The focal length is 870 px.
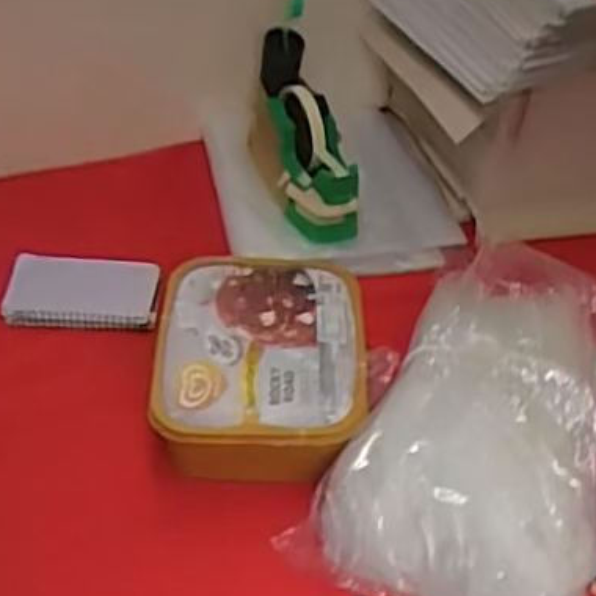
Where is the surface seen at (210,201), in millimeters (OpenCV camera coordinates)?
(-95, -104, 986)

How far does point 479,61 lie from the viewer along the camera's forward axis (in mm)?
1007

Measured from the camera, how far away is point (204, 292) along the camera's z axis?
2.541ft

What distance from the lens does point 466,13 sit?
955 mm

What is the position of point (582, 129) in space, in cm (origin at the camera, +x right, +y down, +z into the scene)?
(29.9, -17.5, 92.7)

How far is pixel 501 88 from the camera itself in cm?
83.2

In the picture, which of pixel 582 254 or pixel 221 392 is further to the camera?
pixel 582 254

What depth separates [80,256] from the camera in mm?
896

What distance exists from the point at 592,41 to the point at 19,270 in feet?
1.921

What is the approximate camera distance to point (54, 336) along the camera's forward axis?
80.3cm

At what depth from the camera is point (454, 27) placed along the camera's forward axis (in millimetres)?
977

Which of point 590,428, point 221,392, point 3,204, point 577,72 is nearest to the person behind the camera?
point 590,428

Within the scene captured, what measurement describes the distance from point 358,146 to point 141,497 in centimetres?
68.4

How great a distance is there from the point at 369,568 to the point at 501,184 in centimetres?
48.3

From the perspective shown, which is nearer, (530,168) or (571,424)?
(571,424)

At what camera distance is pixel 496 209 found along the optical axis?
3.199 ft

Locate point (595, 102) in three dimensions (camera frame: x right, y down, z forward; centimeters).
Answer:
(30.3, -19.7, 90.4)

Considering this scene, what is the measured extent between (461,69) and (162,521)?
24.41 inches

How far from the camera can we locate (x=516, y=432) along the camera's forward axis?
625 mm

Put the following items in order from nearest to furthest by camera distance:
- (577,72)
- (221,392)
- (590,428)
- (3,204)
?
(590,428)
(221,392)
(577,72)
(3,204)

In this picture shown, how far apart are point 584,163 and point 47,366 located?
0.606 meters

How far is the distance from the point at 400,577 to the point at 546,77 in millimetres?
496

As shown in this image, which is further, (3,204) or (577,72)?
(3,204)
